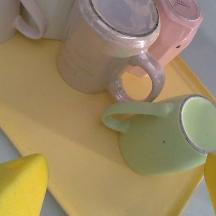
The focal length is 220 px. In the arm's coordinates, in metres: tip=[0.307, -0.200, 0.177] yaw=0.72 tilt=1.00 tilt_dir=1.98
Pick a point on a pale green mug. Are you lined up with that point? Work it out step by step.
Pale green mug: at (172, 136)
Spot straight below the gripper: (62, 183)
Gap right in the image ~ 0.083 m
Gap up in the image ~ 0.037 m
Image right, in the arm's axes = (cos(yaw), sin(yaw)) = (cos(0.72), sin(0.72)) = (0.752, 0.659)
Image up, in the arm's axes = (-sin(yaw), cos(yaw)) = (-0.659, 0.752)
Move = gap right * image right + gap up * image up = 0.083 * (0.752, 0.659) + 0.037 * (-0.659, 0.752) = (0.038, 0.083) m
New position = tip + move = (0.307, -0.200) + (0.038, 0.083) = (0.345, -0.117) m
Length of the move = sqrt(0.038**2 + 0.083**2) = 0.091 m
Lined up (within 0.02 m)? 0.091 >= 0.02, so no
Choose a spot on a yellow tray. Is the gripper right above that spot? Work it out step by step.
Yellow tray: at (29, 117)
Spot straight below the gripper: (62, 183)
Gap right in the image ~ -0.042 m
Gap up in the image ~ 0.065 m
Image right, in the arm's axes = (cos(yaw), sin(yaw)) = (cos(0.72), sin(0.72)) = (0.752, 0.659)
Image up, in the arm's axes = (-sin(yaw), cos(yaw)) = (-0.659, 0.752)
Move = gap right * image right + gap up * image up = -0.042 * (0.752, 0.659) + 0.065 * (-0.659, 0.752) = (-0.074, 0.021) m
New position = tip + move = (0.307, -0.200) + (-0.074, 0.021) = (0.233, -0.179) m
Length of the move = sqrt((-0.074)**2 + 0.021**2) = 0.077 m
Lined up (within 0.02 m)? 0.077 >= 0.02, so no
